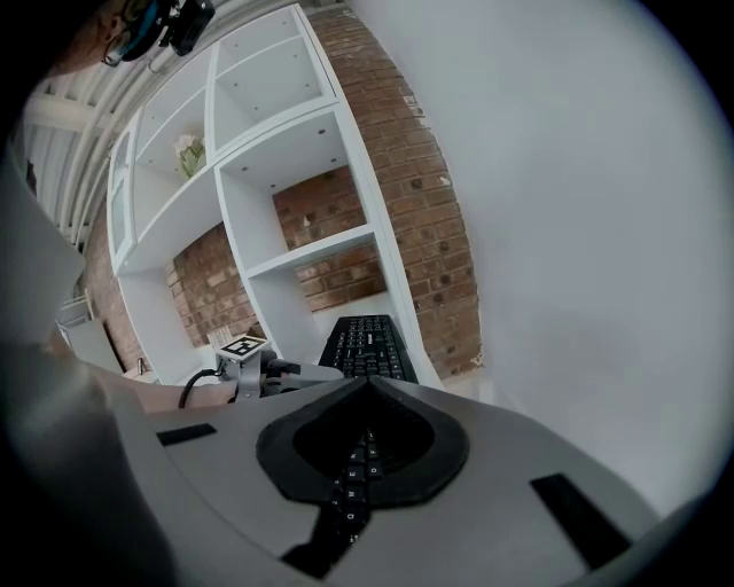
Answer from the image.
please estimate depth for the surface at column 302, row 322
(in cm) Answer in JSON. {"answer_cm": 46.7}
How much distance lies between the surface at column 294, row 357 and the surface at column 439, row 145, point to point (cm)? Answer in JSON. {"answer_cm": 81.7}
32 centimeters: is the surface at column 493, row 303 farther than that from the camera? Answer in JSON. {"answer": true}
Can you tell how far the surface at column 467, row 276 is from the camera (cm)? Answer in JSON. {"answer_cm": 61.0}
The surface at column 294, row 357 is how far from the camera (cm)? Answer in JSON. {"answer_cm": 37.3}
